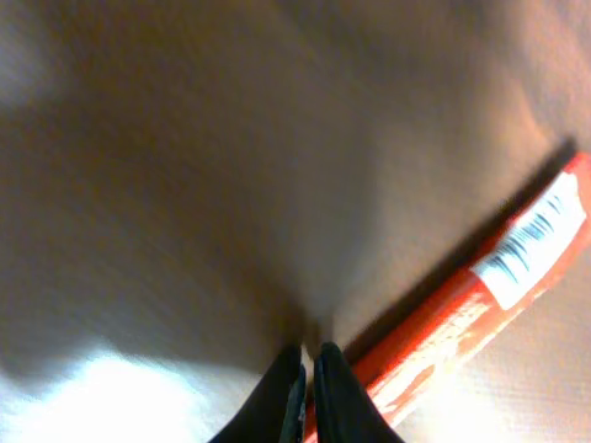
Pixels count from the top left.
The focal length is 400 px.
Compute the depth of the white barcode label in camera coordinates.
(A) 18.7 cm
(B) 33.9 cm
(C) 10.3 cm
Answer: (C) 10.3 cm
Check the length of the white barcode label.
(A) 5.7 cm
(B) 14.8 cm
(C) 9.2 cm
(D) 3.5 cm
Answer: (D) 3.5 cm
